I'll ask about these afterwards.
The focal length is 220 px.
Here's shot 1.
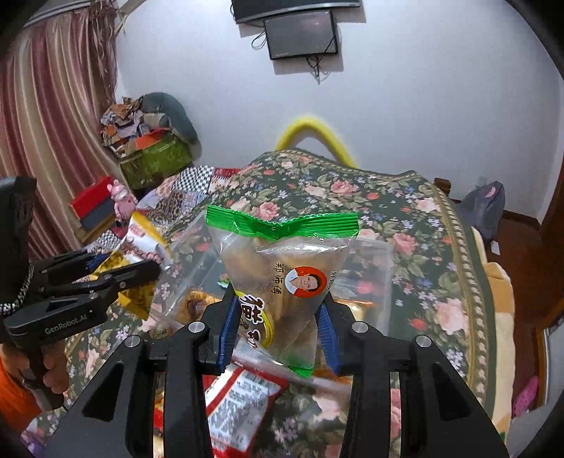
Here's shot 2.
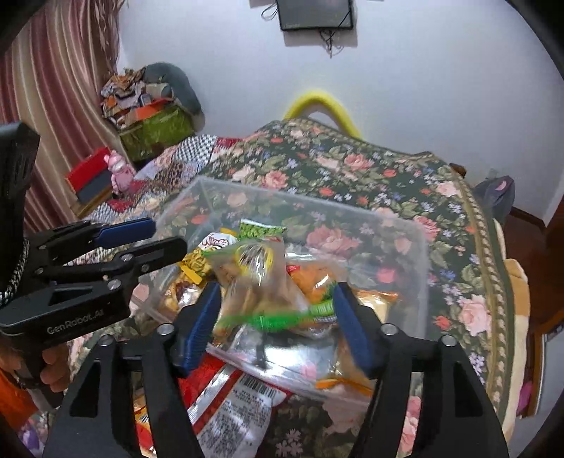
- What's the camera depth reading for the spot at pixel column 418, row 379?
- About 0.136 m.
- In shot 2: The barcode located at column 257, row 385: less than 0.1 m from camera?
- No.
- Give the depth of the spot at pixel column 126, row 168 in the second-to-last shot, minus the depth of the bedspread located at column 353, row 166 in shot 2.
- 0.919 m.
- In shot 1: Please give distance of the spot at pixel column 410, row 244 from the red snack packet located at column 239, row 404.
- About 0.345 m.
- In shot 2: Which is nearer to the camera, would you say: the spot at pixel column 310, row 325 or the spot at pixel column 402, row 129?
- The spot at pixel column 310, row 325.
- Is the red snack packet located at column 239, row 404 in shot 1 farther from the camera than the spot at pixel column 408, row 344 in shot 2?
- Yes.
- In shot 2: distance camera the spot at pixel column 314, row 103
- About 1.125 m.
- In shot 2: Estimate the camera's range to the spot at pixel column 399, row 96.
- About 0.893 m.
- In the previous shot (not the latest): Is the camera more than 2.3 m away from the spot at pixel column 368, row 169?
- No.
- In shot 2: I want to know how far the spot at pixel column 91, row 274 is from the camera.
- About 0.082 m.
